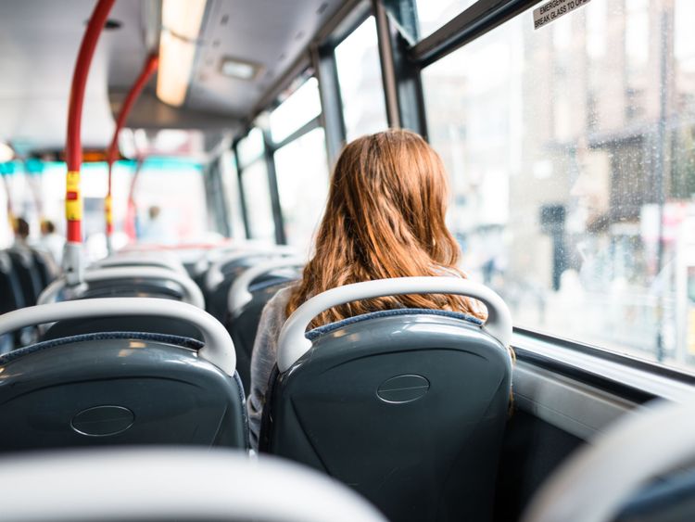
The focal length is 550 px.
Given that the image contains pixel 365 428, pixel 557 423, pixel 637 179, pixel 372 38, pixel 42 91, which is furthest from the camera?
pixel 42 91

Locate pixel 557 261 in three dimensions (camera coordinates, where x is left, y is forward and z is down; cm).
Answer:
(-75, 194, 0)

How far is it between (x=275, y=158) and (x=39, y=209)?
6818 mm

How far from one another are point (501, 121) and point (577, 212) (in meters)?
0.74

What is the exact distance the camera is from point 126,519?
0.32 metres

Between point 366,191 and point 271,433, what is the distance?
594 millimetres

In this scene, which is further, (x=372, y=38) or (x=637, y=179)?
(x=372, y=38)

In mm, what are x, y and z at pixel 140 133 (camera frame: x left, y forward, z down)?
(2574, 6785, -1578)

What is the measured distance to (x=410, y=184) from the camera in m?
1.30

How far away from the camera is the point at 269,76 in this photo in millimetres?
5082

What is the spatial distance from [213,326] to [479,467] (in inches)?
23.7

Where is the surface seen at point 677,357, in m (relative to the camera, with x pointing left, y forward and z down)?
(-0.85, 1.40, 0.25)

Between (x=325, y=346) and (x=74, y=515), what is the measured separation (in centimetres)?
61

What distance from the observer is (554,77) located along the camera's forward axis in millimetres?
1973

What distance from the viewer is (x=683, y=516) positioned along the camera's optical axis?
16.2 inches

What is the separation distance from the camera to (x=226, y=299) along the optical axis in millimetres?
2350

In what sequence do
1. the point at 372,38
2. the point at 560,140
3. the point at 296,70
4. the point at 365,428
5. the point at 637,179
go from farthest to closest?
the point at 296,70, the point at 372,38, the point at 560,140, the point at 637,179, the point at 365,428

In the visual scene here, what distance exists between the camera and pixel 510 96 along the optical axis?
233 centimetres

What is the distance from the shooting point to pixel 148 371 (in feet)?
2.66

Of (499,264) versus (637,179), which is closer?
(637,179)

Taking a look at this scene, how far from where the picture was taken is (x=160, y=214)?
9250 millimetres

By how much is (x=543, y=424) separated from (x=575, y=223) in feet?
2.50

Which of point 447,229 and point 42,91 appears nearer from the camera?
point 447,229
